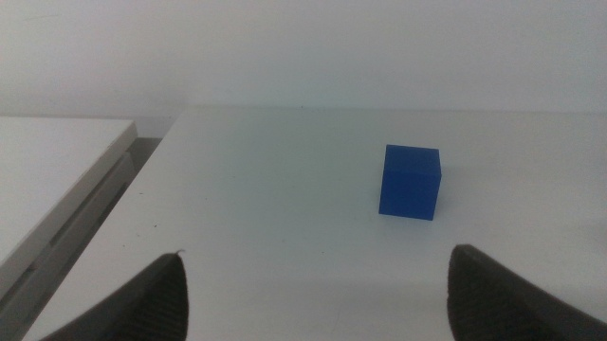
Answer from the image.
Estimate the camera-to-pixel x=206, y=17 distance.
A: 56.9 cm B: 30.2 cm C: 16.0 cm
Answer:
A
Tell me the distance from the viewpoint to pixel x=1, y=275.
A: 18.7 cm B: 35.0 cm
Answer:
B
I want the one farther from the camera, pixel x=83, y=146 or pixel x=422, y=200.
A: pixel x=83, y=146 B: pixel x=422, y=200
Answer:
A
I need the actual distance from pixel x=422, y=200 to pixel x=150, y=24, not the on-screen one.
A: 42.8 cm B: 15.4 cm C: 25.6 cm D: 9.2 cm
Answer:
A
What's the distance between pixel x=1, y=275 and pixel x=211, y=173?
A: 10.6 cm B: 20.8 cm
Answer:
B
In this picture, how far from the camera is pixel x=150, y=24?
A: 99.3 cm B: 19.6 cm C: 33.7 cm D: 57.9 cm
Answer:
D
